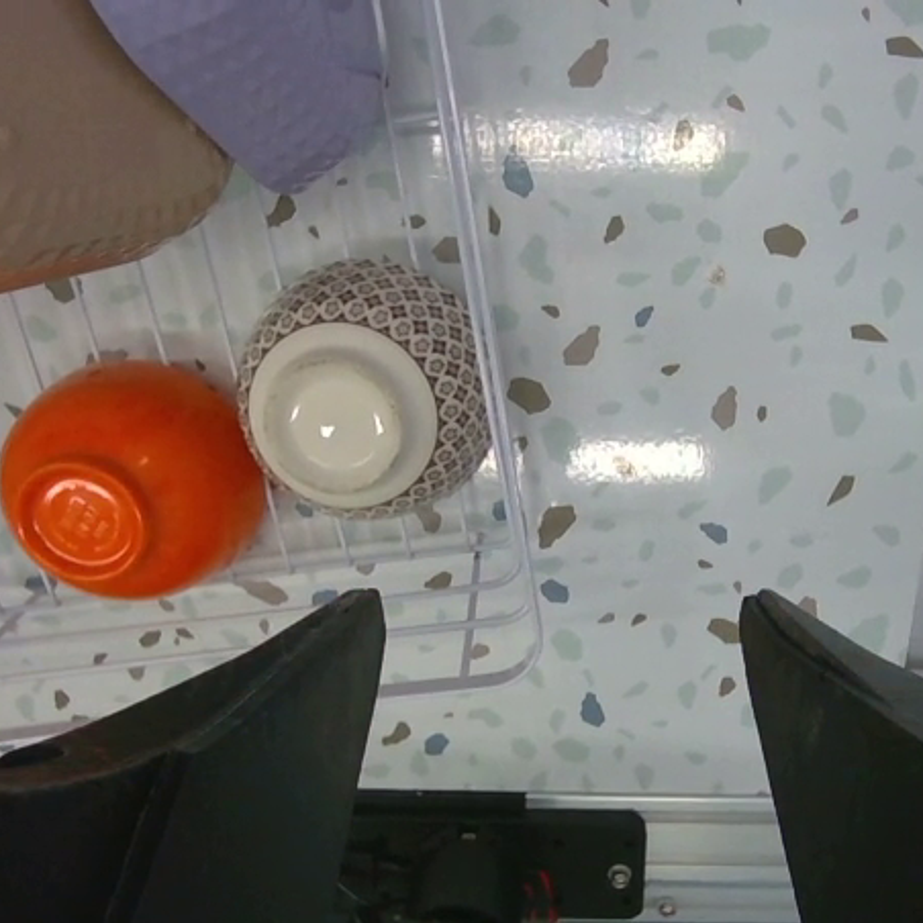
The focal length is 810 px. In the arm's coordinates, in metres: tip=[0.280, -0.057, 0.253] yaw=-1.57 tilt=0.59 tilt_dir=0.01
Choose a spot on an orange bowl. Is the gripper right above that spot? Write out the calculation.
Orange bowl: at (129, 474)
Spot straight below the gripper: (565, 395)
Gap right in the image ≈ -0.172 m
Gap up in the image ≈ -0.019 m
Image right, in the arm's axes = (cos(yaw), sin(yaw)) = (cos(-1.57), sin(-1.57)) = (0.001, -1.000)
Image up, in the arm's axes = (-sin(yaw), cos(yaw)) = (1.000, 0.001)
Move = gap right × image right + gap up × image up = -0.172 × (0.001, -1.000) + (-0.019) × (1.000, 0.001) = (-0.019, 0.172) m
Target = tip + move = (0.280, -0.057) + (-0.019, 0.172) = (0.261, 0.115) m
Length of the move = √((-0.019)² + 0.172²) = 0.173 m
Lined up (within 0.02 m)? 0.173 ≥ 0.02, so no
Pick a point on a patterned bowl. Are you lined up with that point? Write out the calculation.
Patterned bowl: at (360, 399)
Spot straight below the gripper: (565, 395)
Gap right in the image ≈ -0.076 m
Gap up in the image ≈ 0.012 m
Image right, in the arm's axes = (cos(yaw), sin(yaw)) = (cos(-1.57), sin(-1.57)) = (0.001, -1.000)
Image up, in the arm's axes = (-sin(yaw), cos(yaw)) = (1.000, 0.001)
Move = gap right × image right + gap up × image up = -0.076 × (0.001, -1.000) + 0.012 × (1.000, 0.001) = (0.012, 0.076) m
Target = tip + move = (0.280, -0.057) + (0.012, 0.076) = (0.292, 0.019) m
Length of the move = √(0.012² + 0.076²) = 0.077 m
Lined up (within 0.02 m)? 0.077 ≥ 0.02, so no
